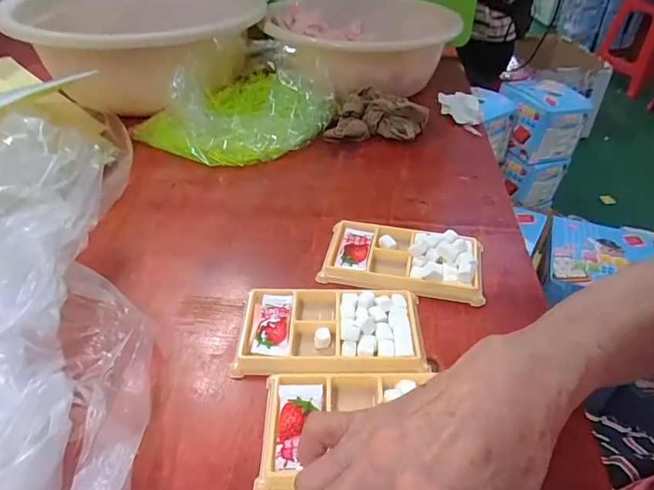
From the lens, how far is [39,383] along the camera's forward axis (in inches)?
10.59

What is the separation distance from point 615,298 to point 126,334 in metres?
0.333

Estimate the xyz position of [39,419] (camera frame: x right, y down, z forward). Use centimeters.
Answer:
(-15.8, 9.7, 25.6)

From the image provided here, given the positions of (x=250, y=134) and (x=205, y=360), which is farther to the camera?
(x=250, y=134)

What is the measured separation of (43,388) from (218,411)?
10.1cm

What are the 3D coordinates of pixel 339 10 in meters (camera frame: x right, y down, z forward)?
(0.021, -0.372, 0.754)

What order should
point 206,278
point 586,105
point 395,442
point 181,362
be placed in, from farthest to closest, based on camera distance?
point 586,105
point 206,278
point 181,362
point 395,442

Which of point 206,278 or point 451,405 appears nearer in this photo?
point 451,405

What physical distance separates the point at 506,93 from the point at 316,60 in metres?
0.644

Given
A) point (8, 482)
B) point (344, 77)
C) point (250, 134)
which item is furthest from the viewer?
point (344, 77)

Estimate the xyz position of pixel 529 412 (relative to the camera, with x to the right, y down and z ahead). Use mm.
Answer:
(89, 74, 195)

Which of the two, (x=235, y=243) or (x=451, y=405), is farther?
(x=235, y=243)

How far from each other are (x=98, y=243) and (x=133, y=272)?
2.32 inches

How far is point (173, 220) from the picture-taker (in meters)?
0.463

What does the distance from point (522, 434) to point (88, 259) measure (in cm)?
37.1

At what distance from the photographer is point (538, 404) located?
0.199 meters

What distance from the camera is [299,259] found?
1.375ft

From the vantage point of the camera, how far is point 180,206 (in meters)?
0.482

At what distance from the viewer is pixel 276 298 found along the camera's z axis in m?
0.364

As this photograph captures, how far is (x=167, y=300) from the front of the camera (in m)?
0.378

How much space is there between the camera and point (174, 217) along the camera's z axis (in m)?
0.468

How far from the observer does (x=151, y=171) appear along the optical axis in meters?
0.537

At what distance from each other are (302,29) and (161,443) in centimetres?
67.5
